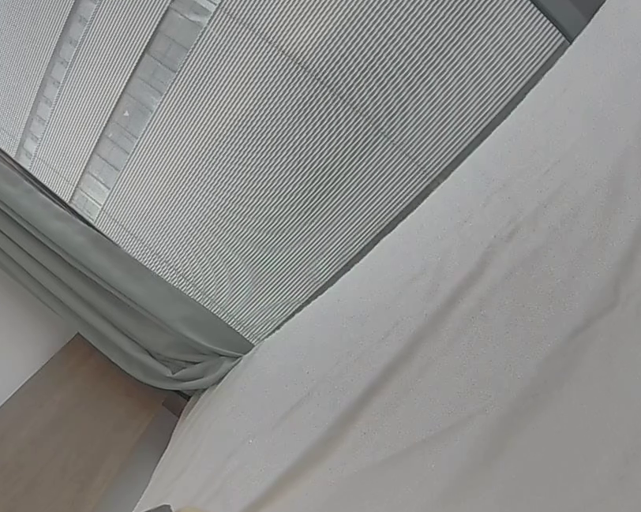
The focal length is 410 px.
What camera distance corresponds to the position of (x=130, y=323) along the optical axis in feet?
3.84

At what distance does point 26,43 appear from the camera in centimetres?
101.3

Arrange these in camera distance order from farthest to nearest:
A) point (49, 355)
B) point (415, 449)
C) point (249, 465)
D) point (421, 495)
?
point (49, 355)
point (249, 465)
point (415, 449)
point (421, 495)

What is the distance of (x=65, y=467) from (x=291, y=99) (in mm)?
1180

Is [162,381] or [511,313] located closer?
[511,313]

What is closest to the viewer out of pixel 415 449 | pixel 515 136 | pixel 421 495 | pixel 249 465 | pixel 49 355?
pixel 421 495

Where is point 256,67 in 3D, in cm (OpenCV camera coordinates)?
(-14.5, -50.3, 104.9)

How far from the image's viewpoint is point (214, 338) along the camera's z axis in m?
1.25

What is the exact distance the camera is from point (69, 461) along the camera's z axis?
88.3 cm

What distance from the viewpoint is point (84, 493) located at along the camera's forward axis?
2.797 feet

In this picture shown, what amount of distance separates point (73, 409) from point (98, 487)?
0.25 metres

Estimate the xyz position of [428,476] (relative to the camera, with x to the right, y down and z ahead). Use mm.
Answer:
(112, 201, 365)

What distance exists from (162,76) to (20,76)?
533mm

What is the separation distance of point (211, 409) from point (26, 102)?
1.17 metres

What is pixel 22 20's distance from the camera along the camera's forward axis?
98.4 cm

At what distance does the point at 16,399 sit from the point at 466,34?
5.118ft

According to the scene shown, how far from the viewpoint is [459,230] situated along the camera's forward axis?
71.9cm

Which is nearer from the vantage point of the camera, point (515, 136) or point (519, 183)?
point (519, 183)

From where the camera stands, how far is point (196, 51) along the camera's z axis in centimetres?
103.4

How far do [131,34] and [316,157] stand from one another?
0.63m

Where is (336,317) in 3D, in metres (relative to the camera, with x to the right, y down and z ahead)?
(0.037, 0.131, 0.897)

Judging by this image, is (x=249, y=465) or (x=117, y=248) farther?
(x=117, y=248)

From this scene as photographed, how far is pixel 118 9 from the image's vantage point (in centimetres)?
98.5
